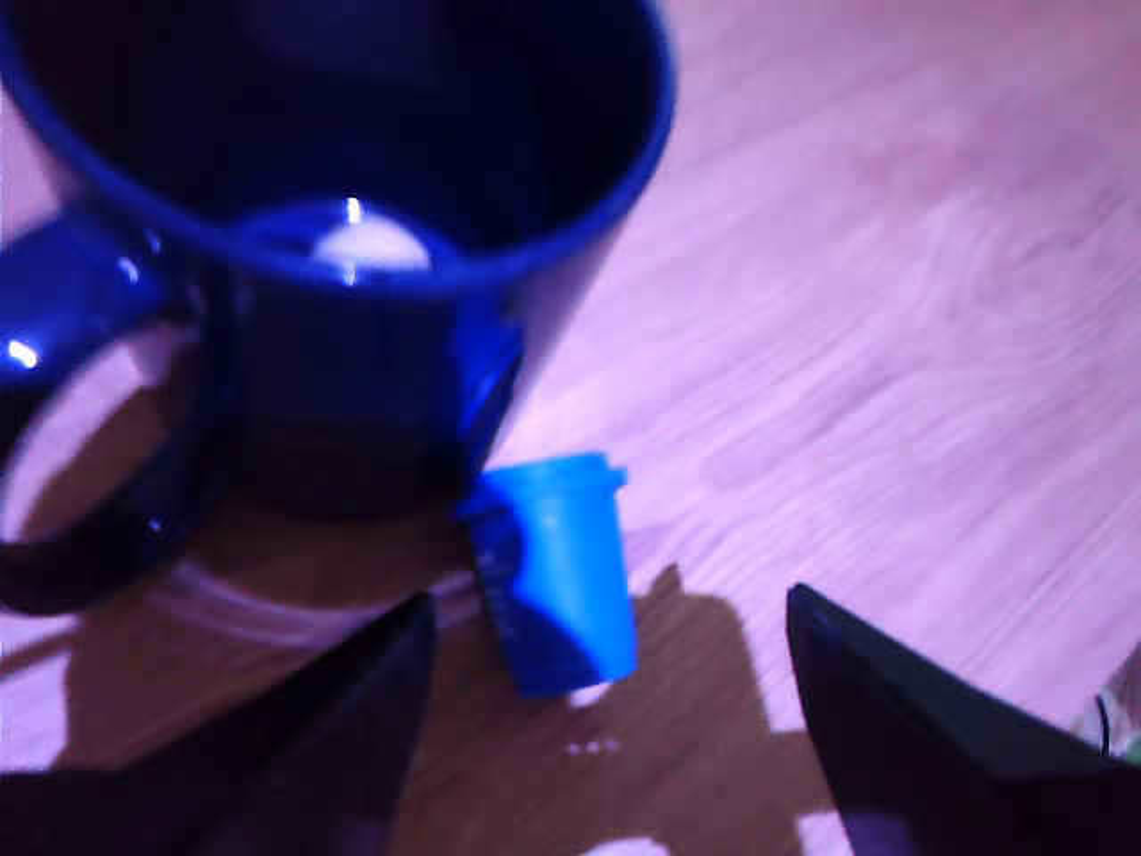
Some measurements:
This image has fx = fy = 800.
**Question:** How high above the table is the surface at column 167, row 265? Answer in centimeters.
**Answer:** It's 8.7 cm up.

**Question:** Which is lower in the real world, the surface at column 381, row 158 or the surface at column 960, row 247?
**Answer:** It's the surface at column 960, row 247.

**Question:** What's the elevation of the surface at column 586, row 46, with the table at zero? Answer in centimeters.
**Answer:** Its height is 8.0 cm.

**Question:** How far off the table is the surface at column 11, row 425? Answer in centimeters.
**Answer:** It's 7.8 cm up.

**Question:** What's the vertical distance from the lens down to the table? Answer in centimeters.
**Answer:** It's 16.9 cm up.

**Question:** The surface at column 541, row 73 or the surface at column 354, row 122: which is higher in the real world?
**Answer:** The surface at column 541, row 73 is higher.

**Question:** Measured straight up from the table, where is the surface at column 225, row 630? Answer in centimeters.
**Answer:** Its height is 0.0 cm.

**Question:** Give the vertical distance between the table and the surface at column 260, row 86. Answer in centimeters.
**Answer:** Its height is 4.5 cm.

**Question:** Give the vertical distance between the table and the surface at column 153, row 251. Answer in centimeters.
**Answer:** Its height is 8.8 cm.

